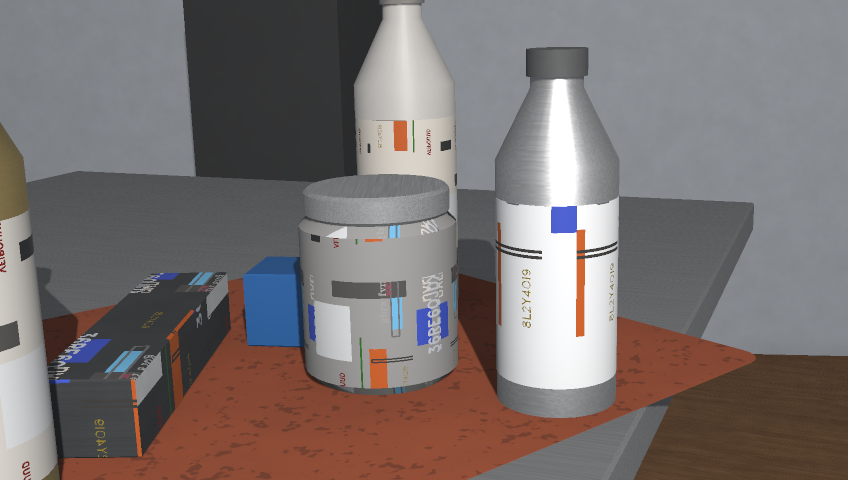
If I'm looking through this camera, how far away is the box @ (x=136, y=364)?
485 millimeters.
If I'm looking through this camera, how far away is the bottle @ (x=556, y=246)?
487 millimeters.
If I'm looking through this camera, how far away is the jar @ (x=379, y=283)?
523 millimeters.
If I'm looking through this camera, how far away is the point at (x=792, y=366)?
2776 millimeters.
If I'm looking through this camera, how far away is the point at (x=49, y=400)?
429 millimeters.
